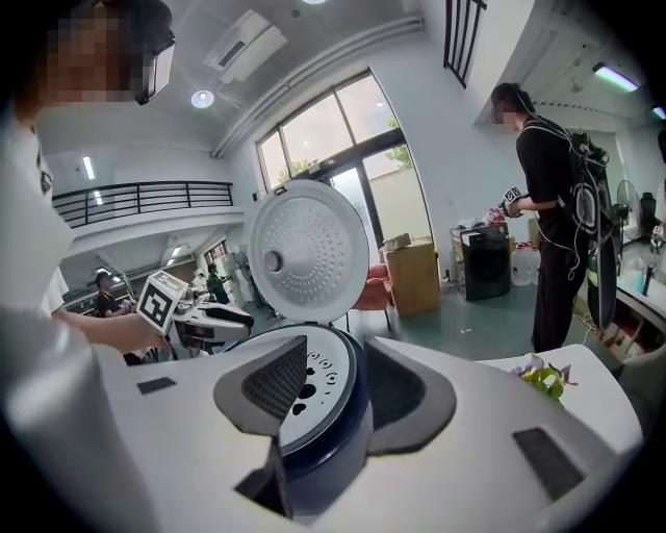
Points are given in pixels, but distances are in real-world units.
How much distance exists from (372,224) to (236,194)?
3.911m

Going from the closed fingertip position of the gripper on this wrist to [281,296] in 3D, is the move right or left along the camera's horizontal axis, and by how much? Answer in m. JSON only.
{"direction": "left", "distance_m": 0.107}

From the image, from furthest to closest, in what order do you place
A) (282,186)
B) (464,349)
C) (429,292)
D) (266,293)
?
(429,292) > (464,349) > (266,293) > (282,186)

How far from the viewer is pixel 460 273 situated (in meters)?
1.676

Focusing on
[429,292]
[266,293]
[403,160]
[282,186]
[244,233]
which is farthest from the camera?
[244,233]

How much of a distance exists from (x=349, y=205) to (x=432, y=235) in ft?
9.309

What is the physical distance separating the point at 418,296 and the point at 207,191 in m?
5.273

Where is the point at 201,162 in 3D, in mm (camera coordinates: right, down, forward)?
(-3746, -2741, 3212)

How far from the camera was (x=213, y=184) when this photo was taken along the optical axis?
139.51 inches

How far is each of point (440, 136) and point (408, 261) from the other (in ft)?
6.943

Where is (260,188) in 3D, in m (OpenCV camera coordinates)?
(-1.904, -1.840, 3.650)

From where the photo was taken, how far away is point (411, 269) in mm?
1606

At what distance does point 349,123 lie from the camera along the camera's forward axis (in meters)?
2.539

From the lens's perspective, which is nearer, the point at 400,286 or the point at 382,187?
the point at 400,286

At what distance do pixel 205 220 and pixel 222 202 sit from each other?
2.956ft

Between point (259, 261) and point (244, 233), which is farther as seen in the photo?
point (244, 233)

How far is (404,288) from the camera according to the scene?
1670 millimetres

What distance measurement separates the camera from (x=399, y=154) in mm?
2379

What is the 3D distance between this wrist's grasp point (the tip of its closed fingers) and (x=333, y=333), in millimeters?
146

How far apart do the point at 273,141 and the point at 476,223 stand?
4.699 metres

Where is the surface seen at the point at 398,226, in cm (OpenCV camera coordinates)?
(116.0, -61.8, 273.0)

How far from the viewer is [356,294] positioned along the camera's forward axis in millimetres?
248

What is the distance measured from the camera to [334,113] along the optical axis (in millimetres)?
2600

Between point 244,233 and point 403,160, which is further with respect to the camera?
point 244,233

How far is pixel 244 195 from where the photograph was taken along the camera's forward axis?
151.37 inches

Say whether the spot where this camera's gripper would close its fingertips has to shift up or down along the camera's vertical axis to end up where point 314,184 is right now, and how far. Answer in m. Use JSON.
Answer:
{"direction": "up", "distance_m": 0.174}

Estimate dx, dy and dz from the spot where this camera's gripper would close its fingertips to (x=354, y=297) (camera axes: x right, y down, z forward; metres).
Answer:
(0.039, 0.007, 0.144)
